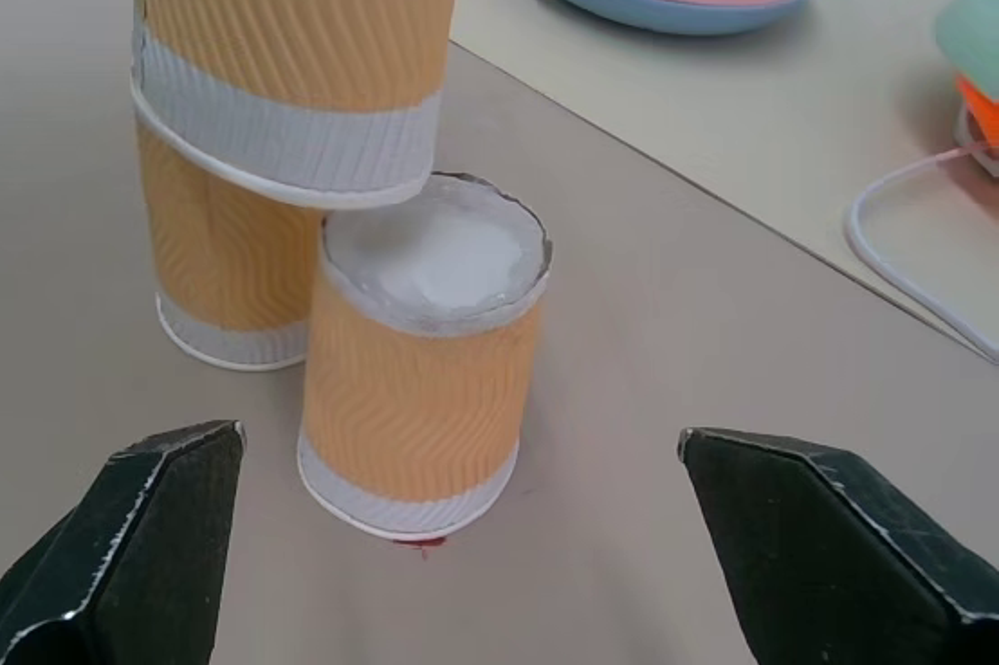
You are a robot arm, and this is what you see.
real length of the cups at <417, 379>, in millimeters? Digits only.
106
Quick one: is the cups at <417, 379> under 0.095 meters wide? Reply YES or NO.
YES.
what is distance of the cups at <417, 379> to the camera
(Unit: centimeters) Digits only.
17.4
